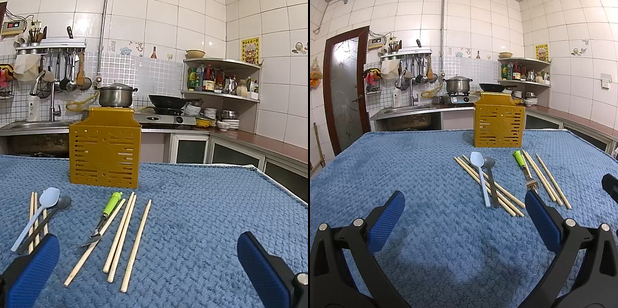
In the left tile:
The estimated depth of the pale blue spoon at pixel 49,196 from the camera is 357 mm.
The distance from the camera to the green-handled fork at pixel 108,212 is 339 mm.
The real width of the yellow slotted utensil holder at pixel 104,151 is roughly 148 mm.
